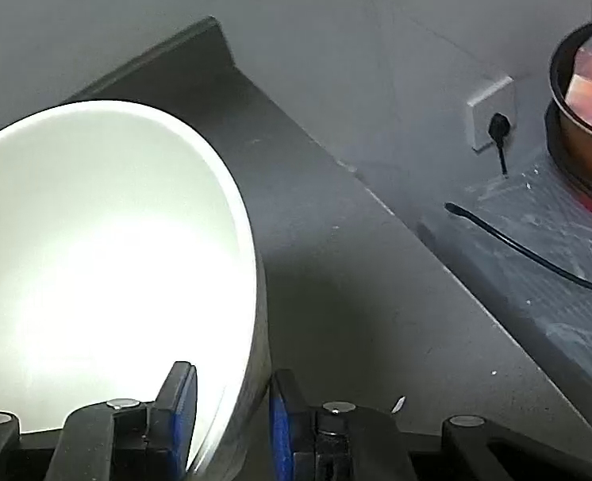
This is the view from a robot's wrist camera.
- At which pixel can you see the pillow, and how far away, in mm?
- The camera can't see the pillow from here.
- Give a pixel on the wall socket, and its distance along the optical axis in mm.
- (487, 107), 733 millimetres
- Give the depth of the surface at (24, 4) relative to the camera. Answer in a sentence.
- The surface at (24, 4) sits 395 millimetres from the camera.
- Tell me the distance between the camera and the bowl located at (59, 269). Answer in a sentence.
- Seen from the camera, the bowl located at (59, 269) lies at a depth of 187 millimetres.
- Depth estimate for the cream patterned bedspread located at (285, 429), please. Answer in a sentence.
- I don't see the cream patterned bedspread anywhere in the frame.
